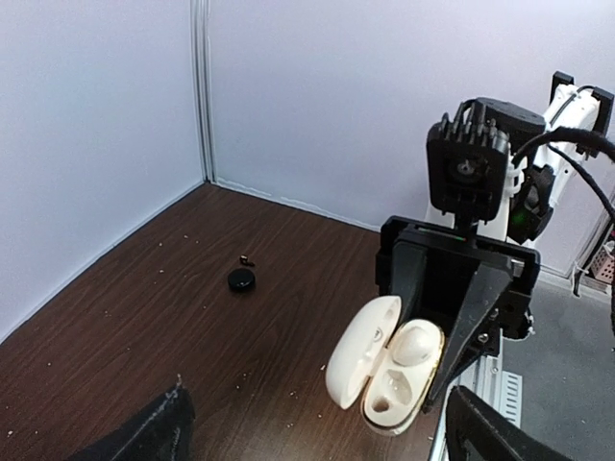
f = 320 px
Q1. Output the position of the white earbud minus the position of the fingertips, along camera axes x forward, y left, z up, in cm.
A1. (2.9, -3.9, 1.0)

